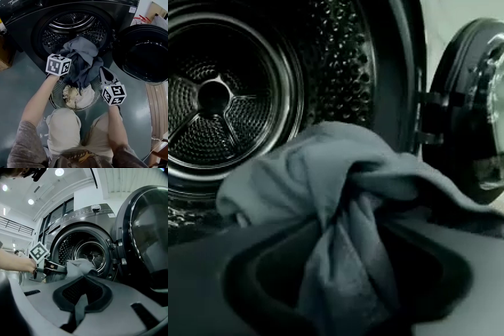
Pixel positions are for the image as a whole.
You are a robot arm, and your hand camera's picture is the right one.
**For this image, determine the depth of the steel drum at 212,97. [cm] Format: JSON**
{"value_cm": 40.3}

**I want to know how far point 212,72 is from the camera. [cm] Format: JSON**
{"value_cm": 37.7}

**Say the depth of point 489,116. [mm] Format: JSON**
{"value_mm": 214}

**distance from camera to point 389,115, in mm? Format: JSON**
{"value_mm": 279}

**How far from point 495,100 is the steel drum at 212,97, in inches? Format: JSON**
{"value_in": 26.0}

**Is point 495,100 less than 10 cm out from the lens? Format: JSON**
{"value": false}

